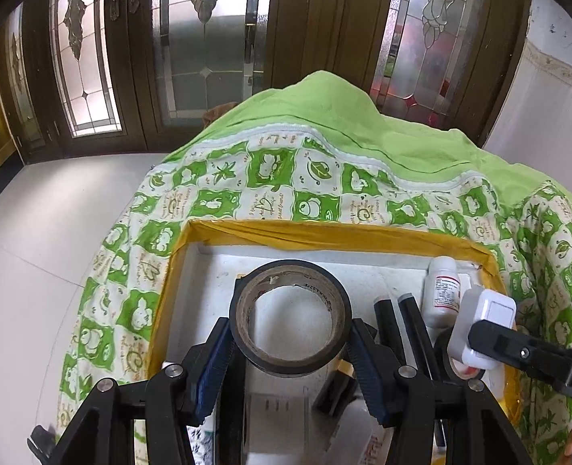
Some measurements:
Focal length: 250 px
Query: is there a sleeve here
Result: Nope
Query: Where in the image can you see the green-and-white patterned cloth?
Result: (x=277, y=173)
